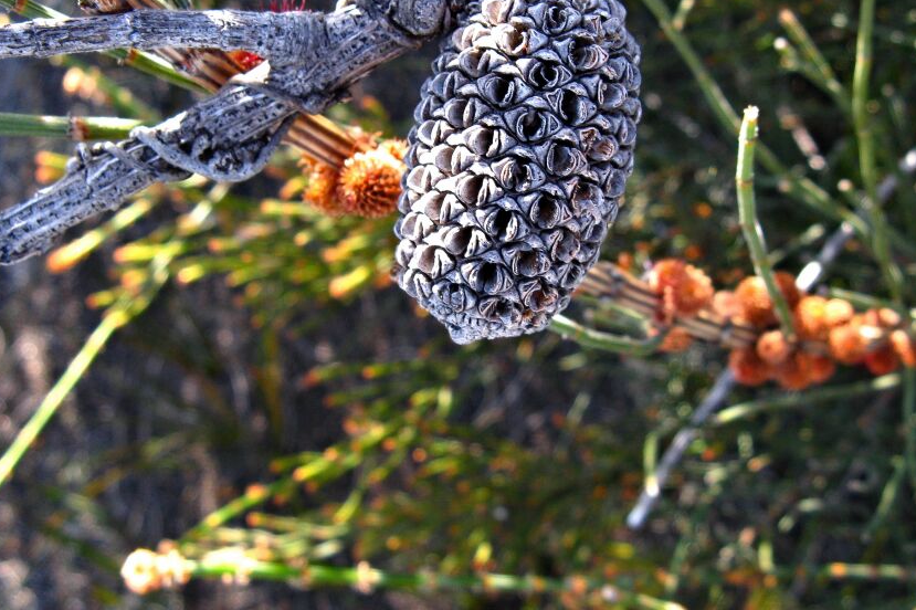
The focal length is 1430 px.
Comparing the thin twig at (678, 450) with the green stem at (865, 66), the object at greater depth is the thin twig.
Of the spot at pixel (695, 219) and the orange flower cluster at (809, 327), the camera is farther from the spot at pixel (695, 219).
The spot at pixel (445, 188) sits 0.13 meters from the camera.
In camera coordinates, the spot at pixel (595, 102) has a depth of 0.13 meters.
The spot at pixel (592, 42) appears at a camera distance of 0.13 meters.
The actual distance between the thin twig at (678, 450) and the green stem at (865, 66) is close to 0.06 meters.
